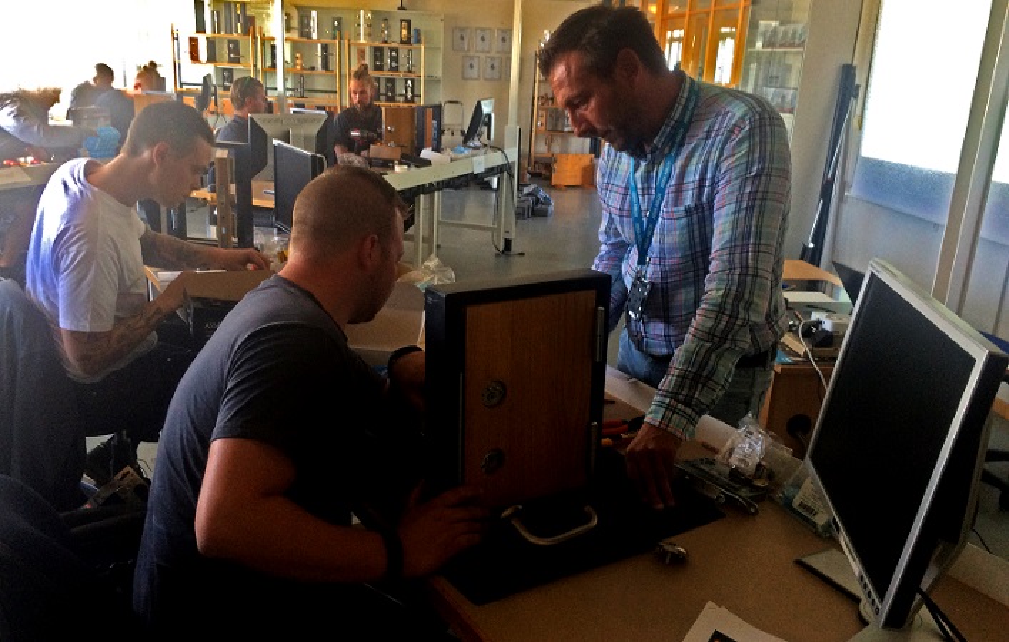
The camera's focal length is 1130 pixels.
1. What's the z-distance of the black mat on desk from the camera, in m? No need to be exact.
1.8 metres.
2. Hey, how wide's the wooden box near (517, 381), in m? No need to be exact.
0.3 metres.
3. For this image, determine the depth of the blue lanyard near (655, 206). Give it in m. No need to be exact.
2.4 metres.
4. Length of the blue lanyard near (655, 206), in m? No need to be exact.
0.4 metres.
